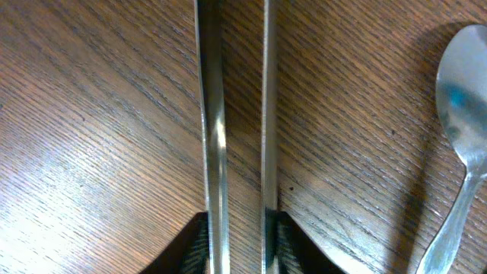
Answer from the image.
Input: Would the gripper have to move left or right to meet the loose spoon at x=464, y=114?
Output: Right.
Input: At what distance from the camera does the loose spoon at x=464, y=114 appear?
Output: 0.078m.
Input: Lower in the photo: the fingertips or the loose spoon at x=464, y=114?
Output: The fingertips.
